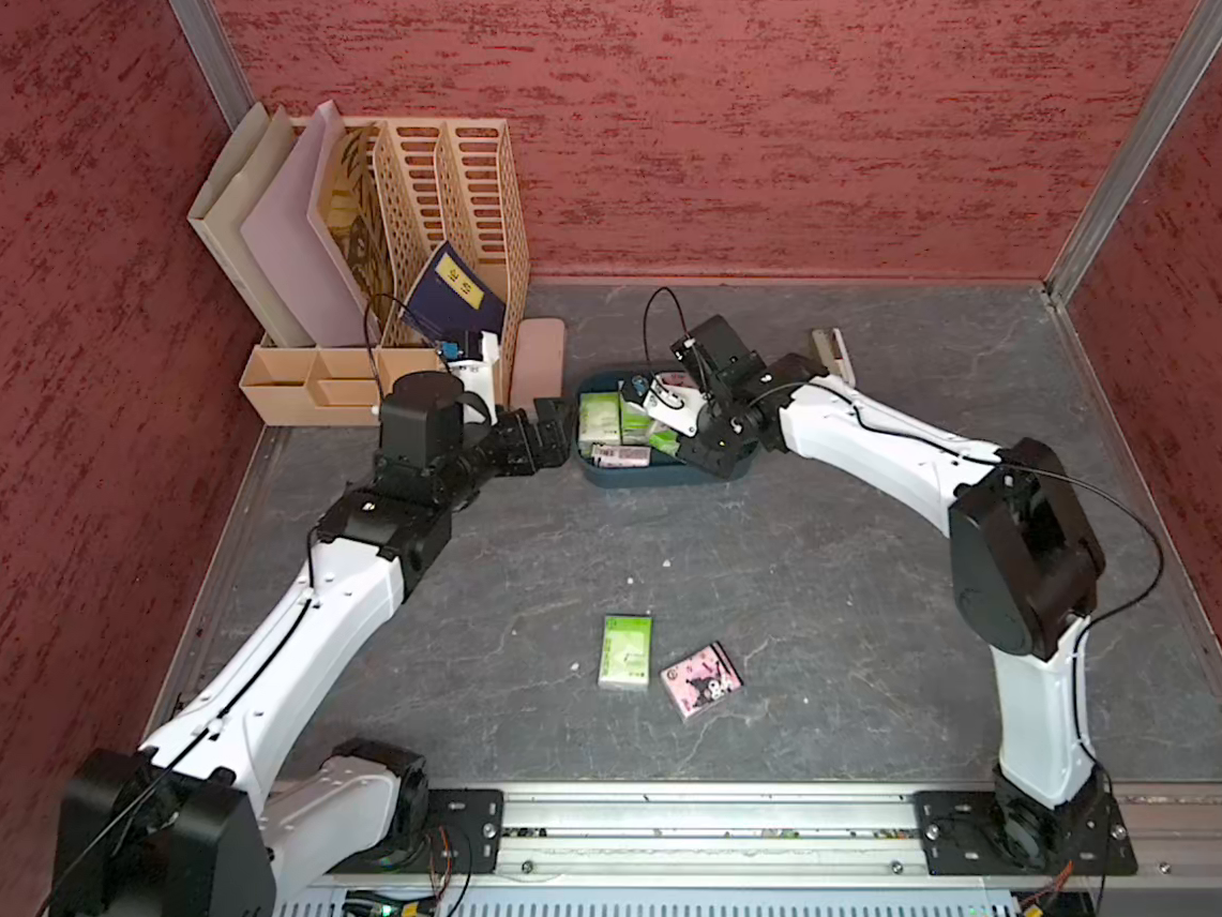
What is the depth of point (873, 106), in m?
1.028
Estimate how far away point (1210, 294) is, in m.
0.949
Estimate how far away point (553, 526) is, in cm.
96.6
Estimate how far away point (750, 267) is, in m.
1.259
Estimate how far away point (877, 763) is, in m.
0.803
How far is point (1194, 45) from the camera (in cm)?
93.8
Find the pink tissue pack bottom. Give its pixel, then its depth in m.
(710, 673), 0.827 m
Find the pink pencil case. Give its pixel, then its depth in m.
(539, 370), 1.097 m
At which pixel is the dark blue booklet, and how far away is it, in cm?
(449, 300), 106.8 cm
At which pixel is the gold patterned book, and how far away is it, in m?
(349, 214), 1.018 m
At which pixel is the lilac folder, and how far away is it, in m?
(281, 229), 0.920 m
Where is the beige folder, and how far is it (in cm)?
(232, 192), 90.4 cm
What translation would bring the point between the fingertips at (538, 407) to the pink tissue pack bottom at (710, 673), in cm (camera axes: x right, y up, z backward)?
18.4, -28.3, 0.2
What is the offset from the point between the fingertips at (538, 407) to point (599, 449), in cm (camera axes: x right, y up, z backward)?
5.4, -6.3, -14.7
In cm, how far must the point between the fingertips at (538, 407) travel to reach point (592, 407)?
17.7
